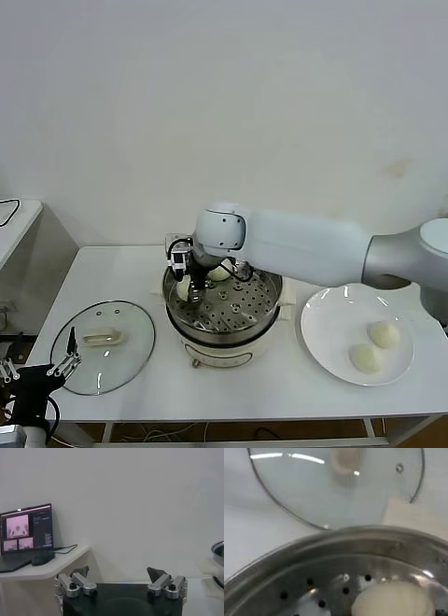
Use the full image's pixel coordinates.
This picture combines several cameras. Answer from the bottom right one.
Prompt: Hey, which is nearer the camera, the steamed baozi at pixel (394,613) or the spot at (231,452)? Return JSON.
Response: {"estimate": "steamed baozi at pixel (394,613)"}

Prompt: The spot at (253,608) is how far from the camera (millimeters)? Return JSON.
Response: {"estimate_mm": 256}

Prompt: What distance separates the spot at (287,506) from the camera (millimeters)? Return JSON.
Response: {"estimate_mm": 426}

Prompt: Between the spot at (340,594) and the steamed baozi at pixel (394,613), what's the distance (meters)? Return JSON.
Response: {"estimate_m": 0.071}

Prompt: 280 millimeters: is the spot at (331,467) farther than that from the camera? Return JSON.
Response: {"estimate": true}

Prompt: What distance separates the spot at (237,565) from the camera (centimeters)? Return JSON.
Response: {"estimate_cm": 39.6}

